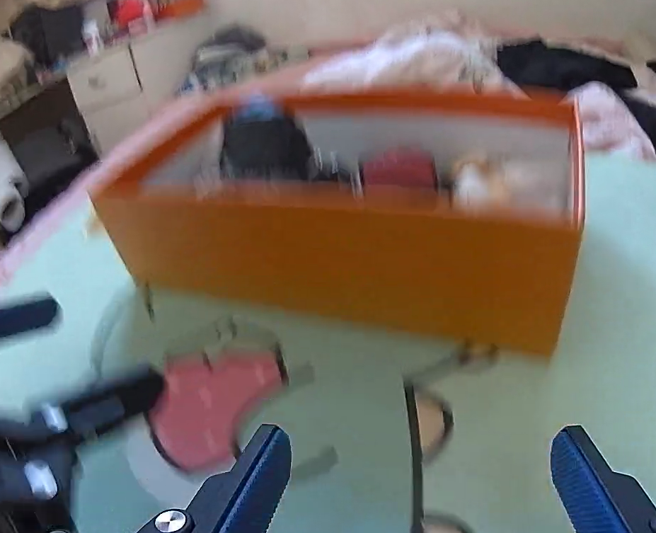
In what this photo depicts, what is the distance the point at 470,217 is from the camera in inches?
5.26

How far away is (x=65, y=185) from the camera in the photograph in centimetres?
134.0

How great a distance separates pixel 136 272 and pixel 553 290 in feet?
0.766

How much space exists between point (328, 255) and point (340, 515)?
99mm

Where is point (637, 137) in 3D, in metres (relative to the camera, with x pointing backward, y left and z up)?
(-0.415, -0.361, 0.172)

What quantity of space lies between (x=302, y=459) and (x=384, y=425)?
0.114 feet

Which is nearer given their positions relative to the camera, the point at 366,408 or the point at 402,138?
the point at 366,408

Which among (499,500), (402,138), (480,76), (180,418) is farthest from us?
(480,76)

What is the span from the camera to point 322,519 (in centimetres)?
13.3

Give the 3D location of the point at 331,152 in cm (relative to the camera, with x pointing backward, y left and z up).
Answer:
(-27.7, 0.0, 7.4)

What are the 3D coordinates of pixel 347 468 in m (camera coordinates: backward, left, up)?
(-0.147, -0.005, -0.073)

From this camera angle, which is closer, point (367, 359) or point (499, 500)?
point (499, 500)

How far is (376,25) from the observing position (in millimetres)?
1209

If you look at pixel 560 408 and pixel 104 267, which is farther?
pixel 104 267

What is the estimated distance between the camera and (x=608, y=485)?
67 millimetres

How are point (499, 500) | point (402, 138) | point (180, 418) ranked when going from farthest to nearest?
point (402, 138) → point (180, 418) → point (499, 500)

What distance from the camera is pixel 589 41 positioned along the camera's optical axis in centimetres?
96.9

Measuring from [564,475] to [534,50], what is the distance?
83.3 centimetres

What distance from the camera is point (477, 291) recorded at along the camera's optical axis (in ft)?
0.505

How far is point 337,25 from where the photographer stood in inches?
48.97

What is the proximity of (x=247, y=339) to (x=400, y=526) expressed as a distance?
0.117 meters

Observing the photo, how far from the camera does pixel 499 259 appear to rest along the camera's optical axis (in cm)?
13.9

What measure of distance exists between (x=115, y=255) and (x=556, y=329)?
30.1 cm
